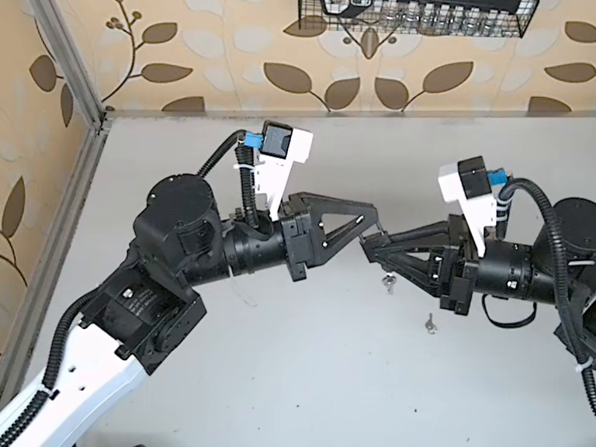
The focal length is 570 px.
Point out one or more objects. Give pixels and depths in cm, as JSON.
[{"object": "aluminium frame", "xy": [87, 155], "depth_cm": 123.1}]
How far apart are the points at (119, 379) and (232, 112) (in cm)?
85.4
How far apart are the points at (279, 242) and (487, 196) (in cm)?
20.3
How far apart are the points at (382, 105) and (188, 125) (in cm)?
42.3
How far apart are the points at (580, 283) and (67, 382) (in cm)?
44.9
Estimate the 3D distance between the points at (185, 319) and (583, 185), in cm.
87.7
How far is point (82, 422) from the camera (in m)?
0.46
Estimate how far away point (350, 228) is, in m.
0.58
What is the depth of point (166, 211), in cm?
47.8
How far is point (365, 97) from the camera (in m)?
1.24
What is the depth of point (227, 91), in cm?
121.9
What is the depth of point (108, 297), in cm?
50.2
